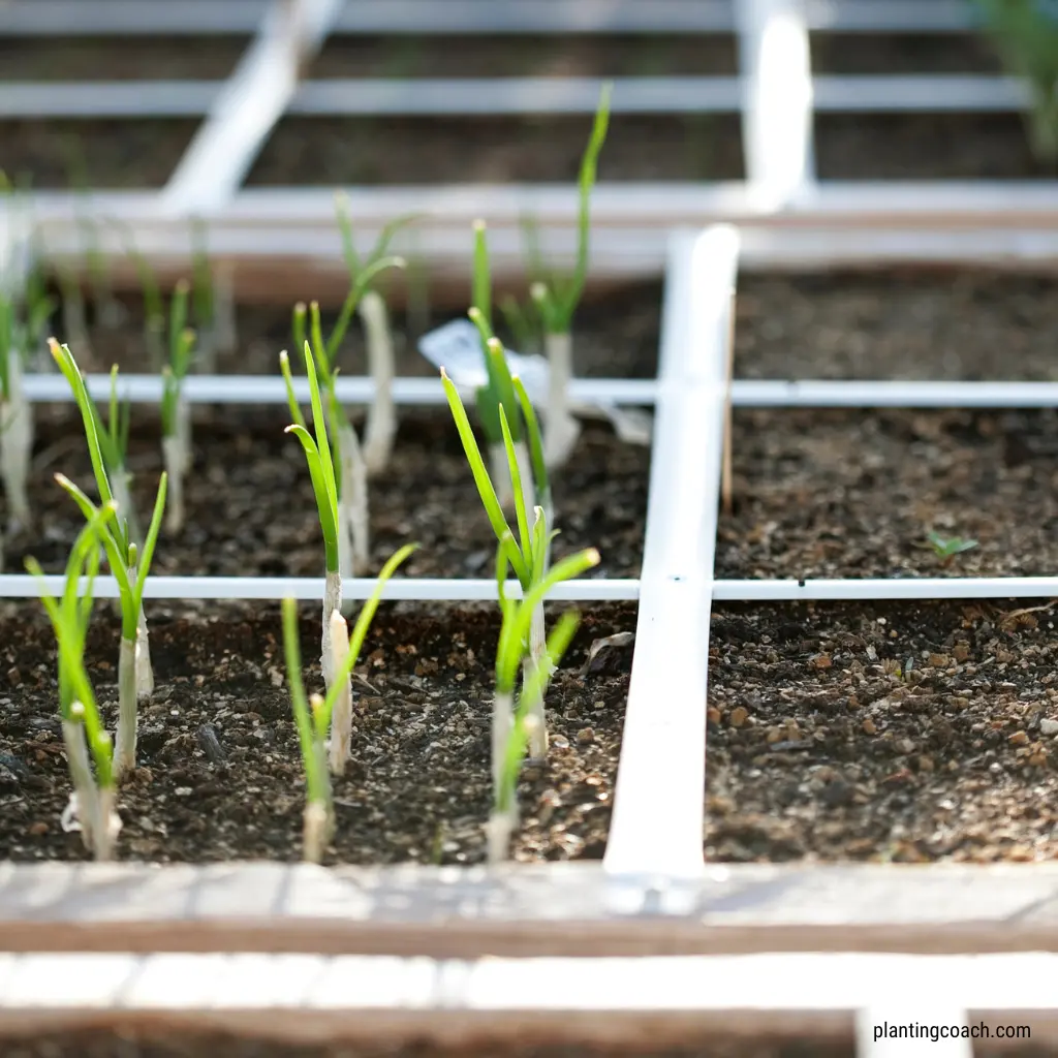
Operator: How much distance separates the camera from the plant marker tag @ (527, 368)? Roughly is fine. Reply in plain English.
Robot: I'd estimate 1.5 metres.
